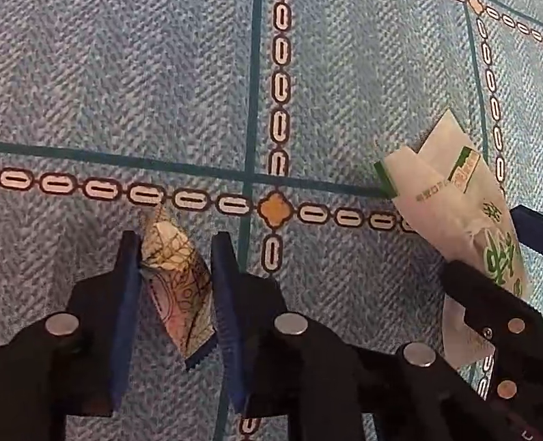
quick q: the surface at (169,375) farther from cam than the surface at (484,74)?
no
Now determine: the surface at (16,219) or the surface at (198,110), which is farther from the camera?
the surface at (198,110)
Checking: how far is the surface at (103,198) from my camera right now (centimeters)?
~13.6 cm
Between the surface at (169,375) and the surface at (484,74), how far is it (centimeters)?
~20.9 cm
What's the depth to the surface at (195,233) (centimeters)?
~14.6 cm
